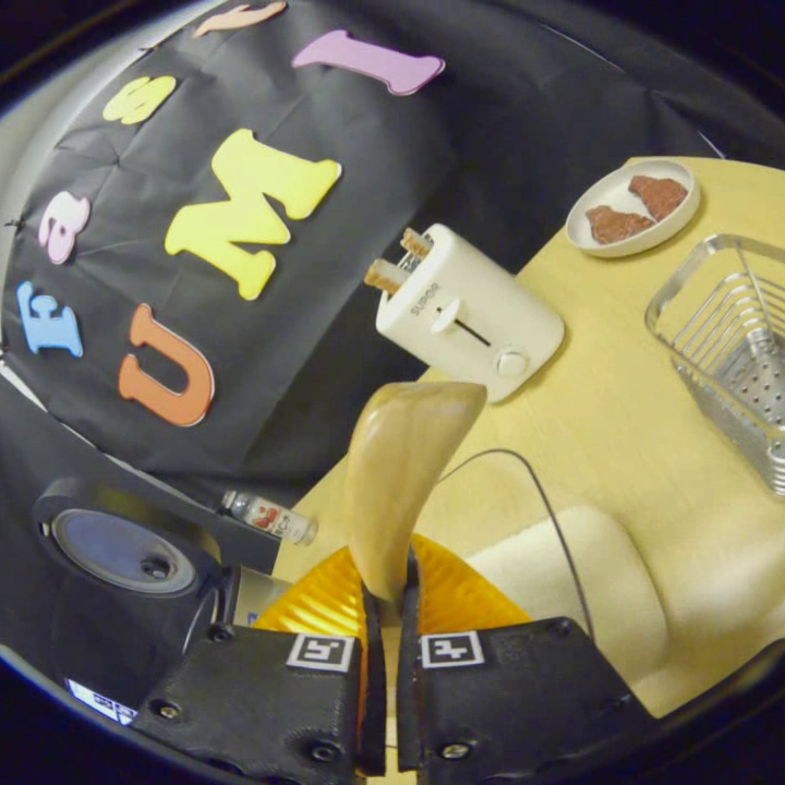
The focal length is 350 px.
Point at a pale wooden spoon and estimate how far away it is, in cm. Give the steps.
Pixel: (398, 469)
Endpoints: (346, 456), (430, 493)
Size in pixels = sqrt((430 - 346)^2 + (493 - 456)^2) = 92 px
Physical size: about 2.4 cm
Depth = focal length * physical size / size in pixels = 350 * 2.4 / 92 = 9.1 cm
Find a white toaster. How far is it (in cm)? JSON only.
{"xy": [469, 316], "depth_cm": 31.1}
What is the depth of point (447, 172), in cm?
51.9
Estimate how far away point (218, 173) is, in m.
0.530
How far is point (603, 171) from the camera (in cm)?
46.7
